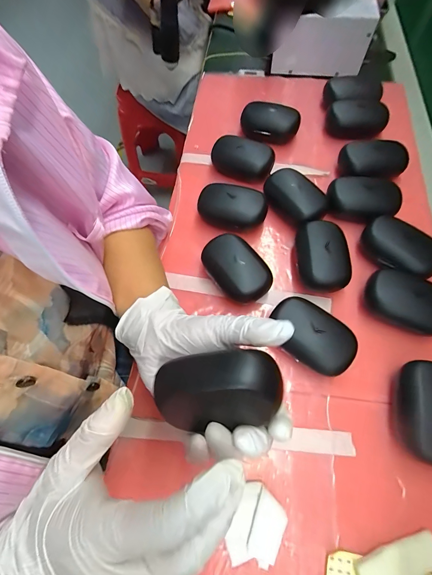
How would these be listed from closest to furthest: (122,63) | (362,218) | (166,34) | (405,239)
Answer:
(405,239)
(362,218)
(166,34)
(122,63)

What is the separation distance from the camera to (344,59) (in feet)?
1.927

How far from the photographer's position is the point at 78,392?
8.26 inches

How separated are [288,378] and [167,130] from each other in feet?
3.690

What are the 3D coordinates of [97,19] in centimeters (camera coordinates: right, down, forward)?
(-35.7, -80.8, 84.7)

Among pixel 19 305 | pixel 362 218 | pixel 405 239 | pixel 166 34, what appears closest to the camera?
pixel 19 305

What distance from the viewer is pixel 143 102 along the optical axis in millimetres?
1006

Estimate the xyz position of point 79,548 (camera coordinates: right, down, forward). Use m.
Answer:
(-0.065, 0.125, 0.133)

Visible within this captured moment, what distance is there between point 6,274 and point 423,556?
366mm

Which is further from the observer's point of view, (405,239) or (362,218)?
(362,218)

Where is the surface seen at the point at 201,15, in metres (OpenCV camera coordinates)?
(-0.048, -0.908, 0.939)

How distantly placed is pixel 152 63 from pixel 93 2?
223 mm

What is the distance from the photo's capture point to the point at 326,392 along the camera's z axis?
0.918ft

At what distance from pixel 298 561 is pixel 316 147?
489mm

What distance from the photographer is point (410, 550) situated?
8.63 inches

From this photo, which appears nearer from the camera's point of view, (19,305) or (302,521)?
(19,305)

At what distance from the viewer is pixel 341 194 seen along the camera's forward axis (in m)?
0.352

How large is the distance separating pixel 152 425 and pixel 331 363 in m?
0.181

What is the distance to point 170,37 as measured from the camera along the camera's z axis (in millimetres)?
533

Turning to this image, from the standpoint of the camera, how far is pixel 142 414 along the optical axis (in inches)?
10.63

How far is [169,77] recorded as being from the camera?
936mm

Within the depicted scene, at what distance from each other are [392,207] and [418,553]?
1.113ft
